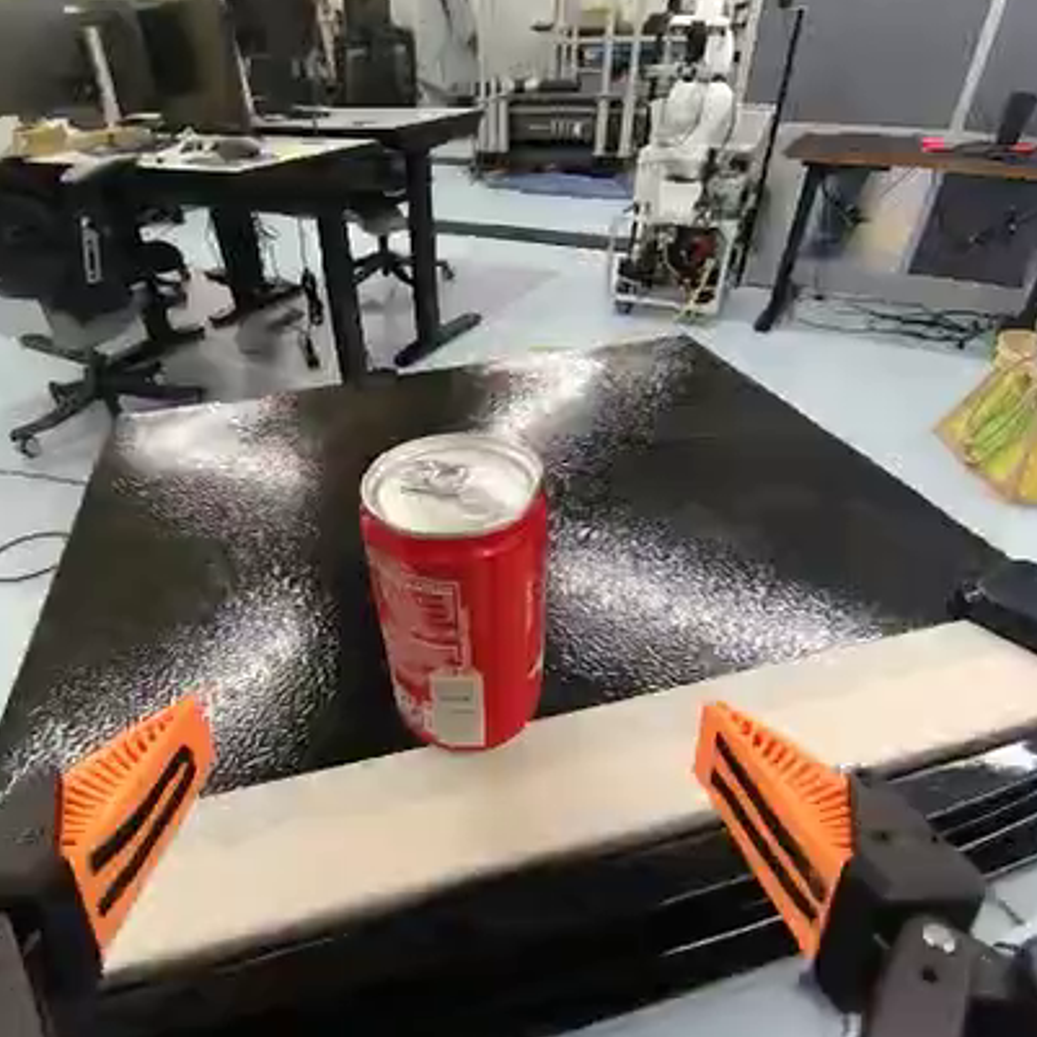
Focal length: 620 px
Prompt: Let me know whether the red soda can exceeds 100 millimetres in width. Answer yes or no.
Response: No.

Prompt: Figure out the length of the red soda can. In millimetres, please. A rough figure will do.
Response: 111 millimetres.

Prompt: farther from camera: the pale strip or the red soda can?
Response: The pale strip.

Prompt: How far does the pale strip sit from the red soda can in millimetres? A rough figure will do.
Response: 97 millimetres.

